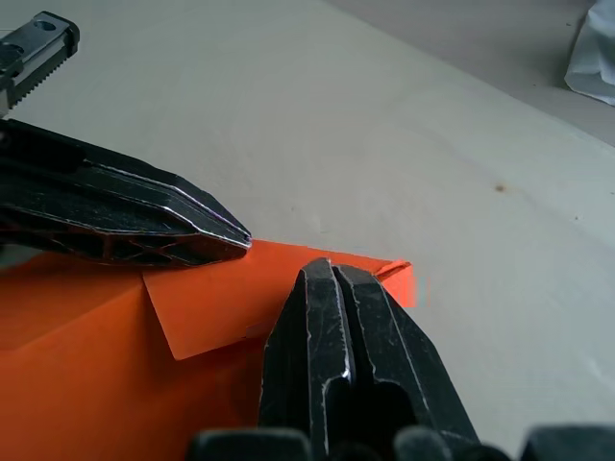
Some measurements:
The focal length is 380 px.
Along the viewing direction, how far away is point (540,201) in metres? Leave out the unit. 0.143
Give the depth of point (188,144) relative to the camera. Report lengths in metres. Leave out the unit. 0.160
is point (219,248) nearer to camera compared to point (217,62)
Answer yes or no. yes
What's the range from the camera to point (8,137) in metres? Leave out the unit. 0.098
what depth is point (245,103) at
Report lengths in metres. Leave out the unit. 0.178
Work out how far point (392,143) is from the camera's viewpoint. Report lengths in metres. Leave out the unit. 0.162
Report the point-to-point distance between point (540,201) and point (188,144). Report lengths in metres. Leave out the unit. 0.144
